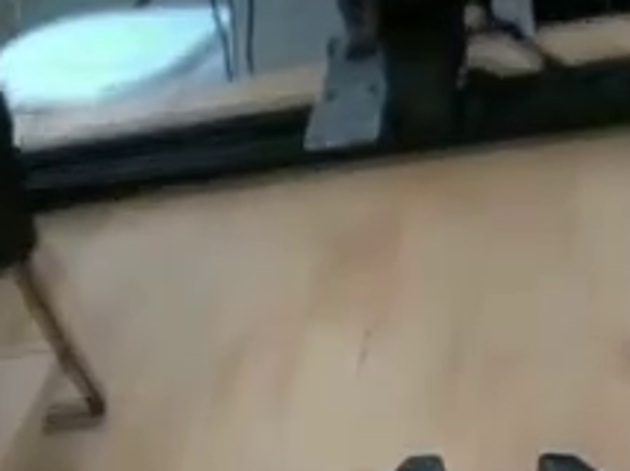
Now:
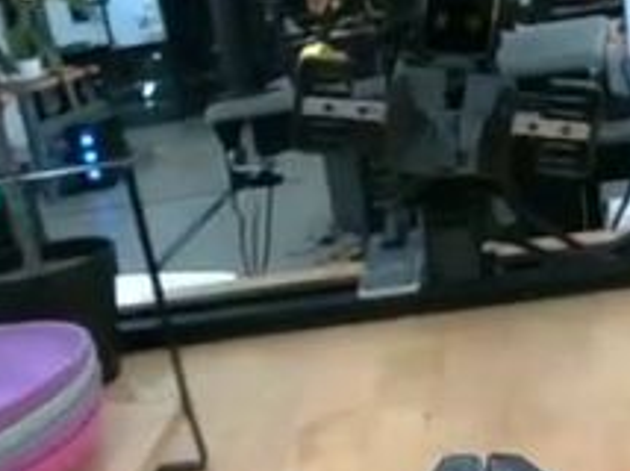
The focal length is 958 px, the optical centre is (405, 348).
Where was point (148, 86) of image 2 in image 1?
out of view
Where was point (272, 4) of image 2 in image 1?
out of view
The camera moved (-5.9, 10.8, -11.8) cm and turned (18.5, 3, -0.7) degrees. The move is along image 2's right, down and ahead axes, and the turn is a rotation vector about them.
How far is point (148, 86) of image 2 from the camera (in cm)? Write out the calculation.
Same point in image 1: out of view, so can't triangulate
Estimated depth ≈ 410.5 cm
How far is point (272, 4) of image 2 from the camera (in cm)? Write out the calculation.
Same point in image 1: out of view, so can't triangulate
Estimated depth ≈ 111.2 cm
